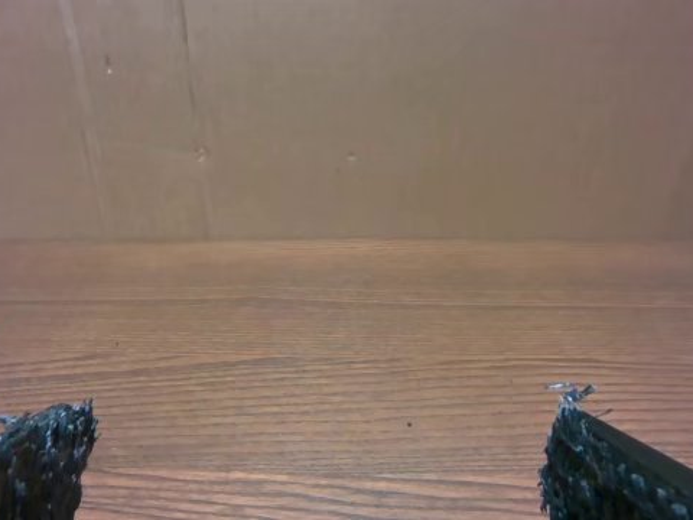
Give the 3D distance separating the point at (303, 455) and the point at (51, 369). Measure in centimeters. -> 24.0
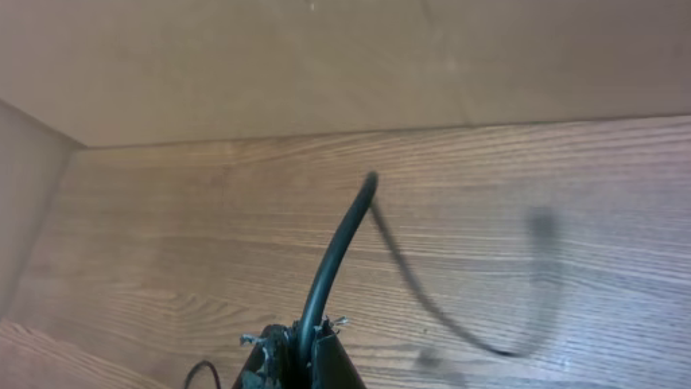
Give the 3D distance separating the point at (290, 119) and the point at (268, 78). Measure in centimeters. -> 9.4
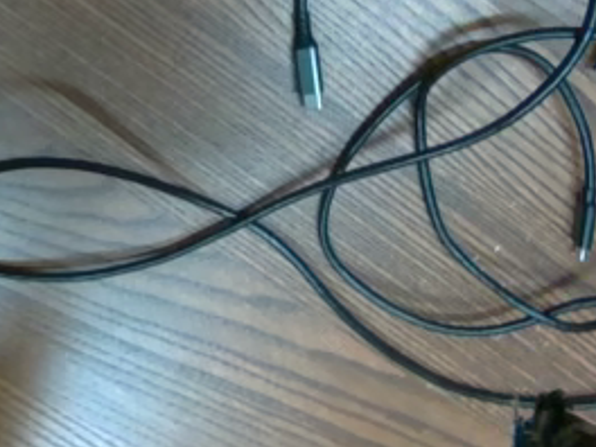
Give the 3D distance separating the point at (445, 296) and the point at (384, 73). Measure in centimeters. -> 11.7
